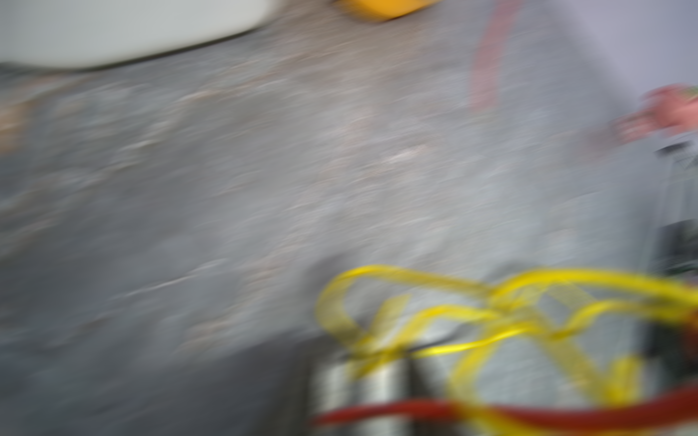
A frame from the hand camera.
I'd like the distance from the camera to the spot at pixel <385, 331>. Approx. 11.4 cm.
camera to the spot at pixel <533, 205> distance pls Approx. 18.9 cm.
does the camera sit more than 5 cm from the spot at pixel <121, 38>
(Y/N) Y.
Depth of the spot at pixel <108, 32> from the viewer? Approx. 8.9 cm.
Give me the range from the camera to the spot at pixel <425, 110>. Approx. 17.6 cm.
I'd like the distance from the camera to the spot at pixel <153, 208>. Approx. 9.5 cm.
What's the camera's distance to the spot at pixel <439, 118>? Approx. 17.8 cm.
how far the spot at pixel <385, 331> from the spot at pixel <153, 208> Approx. 10.8 cm.
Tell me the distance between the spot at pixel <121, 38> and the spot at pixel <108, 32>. Approx. 0.5 cm.
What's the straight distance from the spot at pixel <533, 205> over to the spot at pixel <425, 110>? Approx. 10.7 cm.
